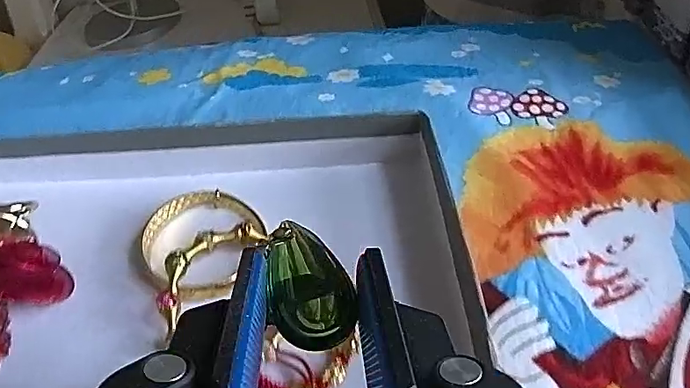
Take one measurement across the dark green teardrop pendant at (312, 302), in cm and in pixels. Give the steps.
True span ~ 2.9 cm
Opposite edges: (312, 232), (312, 350)
Span in pixels = 350 - 232 = 118 px
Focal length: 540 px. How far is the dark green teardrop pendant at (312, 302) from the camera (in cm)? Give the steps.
Distance = focal length * true span / span in pixels = 540 * 2.9 / 118 = 13.3 cm
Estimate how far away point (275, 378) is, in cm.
18.8
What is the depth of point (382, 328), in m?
0.091
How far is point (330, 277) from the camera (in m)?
0.126
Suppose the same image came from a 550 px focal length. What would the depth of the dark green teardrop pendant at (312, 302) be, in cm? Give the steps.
Distance = focal length * true span / span in pixels = 550 * 2.9 / 118 = 13.5 cm
